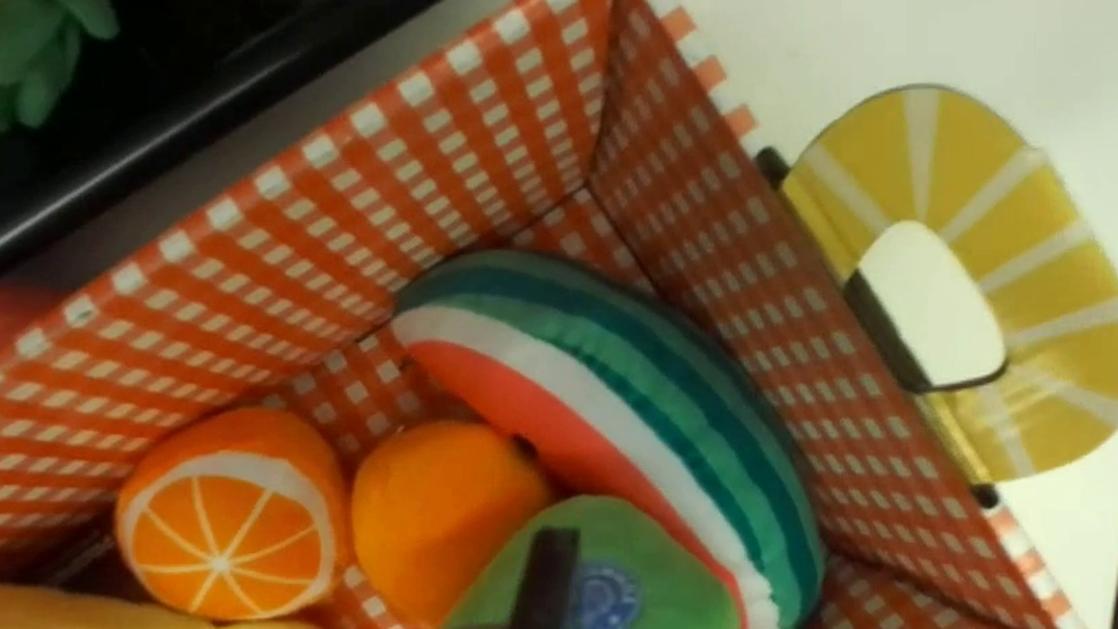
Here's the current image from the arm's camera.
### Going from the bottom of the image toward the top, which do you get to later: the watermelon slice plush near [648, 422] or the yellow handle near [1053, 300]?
the yellow handle

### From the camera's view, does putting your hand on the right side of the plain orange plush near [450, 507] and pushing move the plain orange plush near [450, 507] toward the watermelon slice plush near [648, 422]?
no

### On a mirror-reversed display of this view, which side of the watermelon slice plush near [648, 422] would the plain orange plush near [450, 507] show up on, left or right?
right

